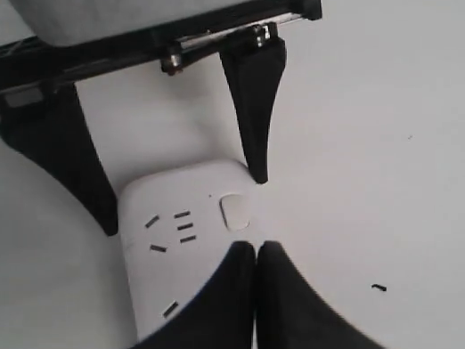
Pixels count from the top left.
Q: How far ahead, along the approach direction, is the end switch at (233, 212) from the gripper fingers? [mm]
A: 98 mm
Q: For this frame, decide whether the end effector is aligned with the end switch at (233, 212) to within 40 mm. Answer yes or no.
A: Yes
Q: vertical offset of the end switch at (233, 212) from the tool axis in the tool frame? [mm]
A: 22 mm down
